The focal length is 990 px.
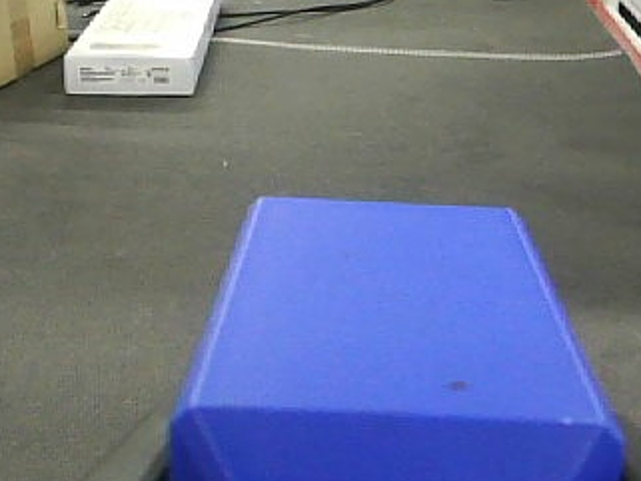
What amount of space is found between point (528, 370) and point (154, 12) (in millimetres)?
1256

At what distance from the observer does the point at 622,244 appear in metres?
0.763

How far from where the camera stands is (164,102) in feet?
3.617

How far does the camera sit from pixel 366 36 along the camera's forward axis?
141.0 centimetres

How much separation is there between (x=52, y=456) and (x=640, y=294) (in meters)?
0.404

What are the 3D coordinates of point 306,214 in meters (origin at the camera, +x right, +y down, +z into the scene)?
(-0.002, -0.004, 0.159)

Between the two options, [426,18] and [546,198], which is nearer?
[546,198]

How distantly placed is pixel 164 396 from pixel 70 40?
3.037 ft

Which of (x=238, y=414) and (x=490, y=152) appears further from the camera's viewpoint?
(x=490, y=152)

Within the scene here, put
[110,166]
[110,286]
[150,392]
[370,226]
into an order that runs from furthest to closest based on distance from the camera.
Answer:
[110,166]
[110,286]
[150,392]
[370,226]

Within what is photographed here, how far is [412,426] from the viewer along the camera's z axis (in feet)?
0.307

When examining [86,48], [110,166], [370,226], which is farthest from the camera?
[86,48]

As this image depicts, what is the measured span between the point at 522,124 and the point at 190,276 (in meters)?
0.481

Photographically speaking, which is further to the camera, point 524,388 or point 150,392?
point 150,392

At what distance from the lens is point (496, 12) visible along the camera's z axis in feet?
5.193

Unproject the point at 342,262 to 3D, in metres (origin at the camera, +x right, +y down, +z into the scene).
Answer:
(0.003, 0.003, 0.135)

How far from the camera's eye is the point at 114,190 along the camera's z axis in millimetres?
864

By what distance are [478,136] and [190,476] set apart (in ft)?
3.076

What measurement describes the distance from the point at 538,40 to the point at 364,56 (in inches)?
10.89

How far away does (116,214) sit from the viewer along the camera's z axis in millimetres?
818

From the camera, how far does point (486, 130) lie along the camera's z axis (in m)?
1.028

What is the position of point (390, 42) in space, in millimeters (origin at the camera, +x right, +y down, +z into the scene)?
(99, -279, 1386)

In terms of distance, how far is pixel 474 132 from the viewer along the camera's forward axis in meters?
1.020
